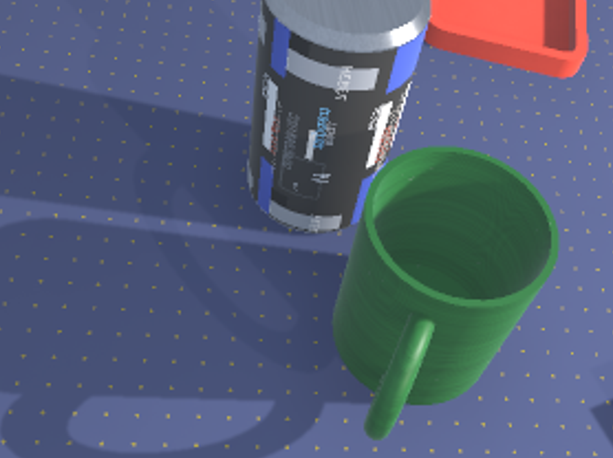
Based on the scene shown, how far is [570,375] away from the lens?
34.2 cm

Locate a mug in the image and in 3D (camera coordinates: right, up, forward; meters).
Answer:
(450,249), at (0.067, -0.010, 0.347)

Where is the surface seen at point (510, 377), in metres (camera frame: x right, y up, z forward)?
(0.092, -0.067, 0.338)

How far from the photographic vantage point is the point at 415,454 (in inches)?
12.28

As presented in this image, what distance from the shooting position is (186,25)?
0.450 m

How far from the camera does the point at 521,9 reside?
0.494 m

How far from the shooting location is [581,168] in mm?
420

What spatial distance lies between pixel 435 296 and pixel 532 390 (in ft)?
0.354

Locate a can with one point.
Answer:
(331,78)

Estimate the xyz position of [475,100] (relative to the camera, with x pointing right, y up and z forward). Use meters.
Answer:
(0.099, 0.075, 0.443)

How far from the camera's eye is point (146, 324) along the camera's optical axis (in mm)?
334

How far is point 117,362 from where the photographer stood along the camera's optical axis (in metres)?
0.323

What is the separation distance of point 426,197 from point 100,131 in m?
0.176

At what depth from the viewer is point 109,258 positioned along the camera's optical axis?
352 mm
